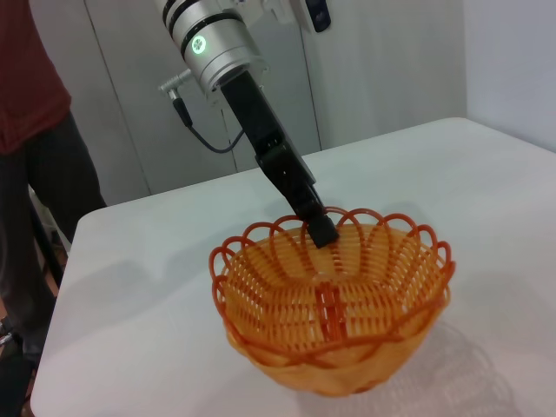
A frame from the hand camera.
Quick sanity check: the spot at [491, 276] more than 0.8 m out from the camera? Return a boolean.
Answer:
false
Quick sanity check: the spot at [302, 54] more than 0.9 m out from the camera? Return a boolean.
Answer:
true
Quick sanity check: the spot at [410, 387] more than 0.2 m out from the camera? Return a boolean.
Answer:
true
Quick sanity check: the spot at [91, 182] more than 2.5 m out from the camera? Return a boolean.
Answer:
false
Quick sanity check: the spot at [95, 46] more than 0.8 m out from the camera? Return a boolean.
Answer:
true
